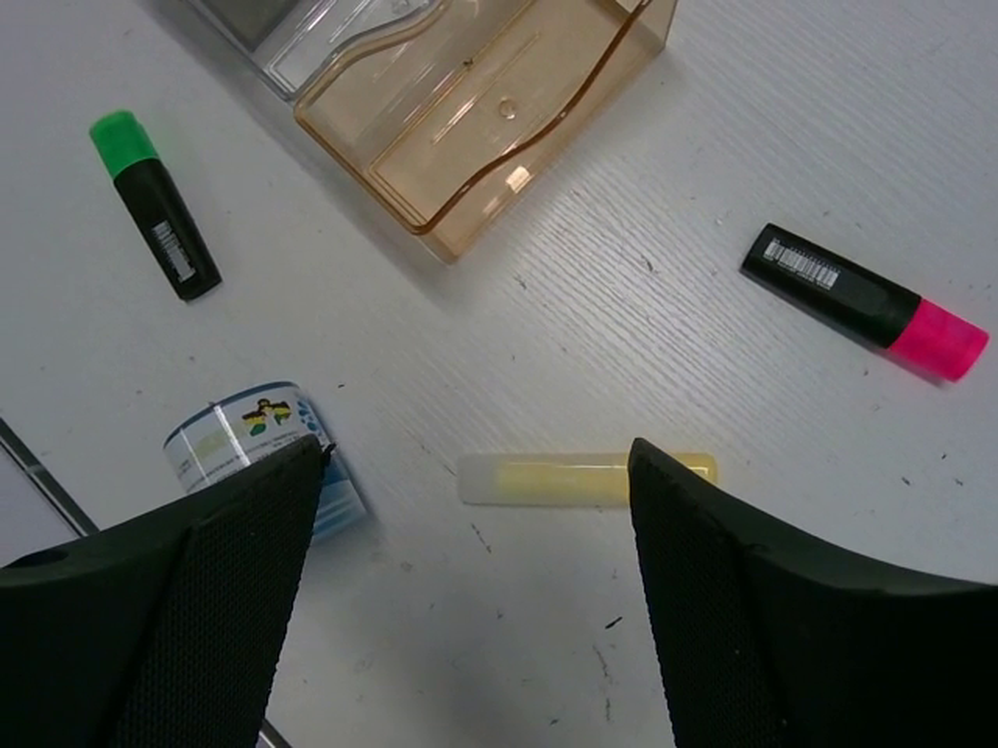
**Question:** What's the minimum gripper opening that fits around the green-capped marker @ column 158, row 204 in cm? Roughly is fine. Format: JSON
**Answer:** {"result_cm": 3}

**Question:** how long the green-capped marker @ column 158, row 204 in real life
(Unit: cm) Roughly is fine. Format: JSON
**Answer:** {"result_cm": 11}

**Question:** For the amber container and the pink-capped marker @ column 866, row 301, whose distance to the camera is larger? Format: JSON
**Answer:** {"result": "amber container"}

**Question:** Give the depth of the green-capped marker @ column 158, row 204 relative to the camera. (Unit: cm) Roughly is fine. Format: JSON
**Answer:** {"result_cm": 31}

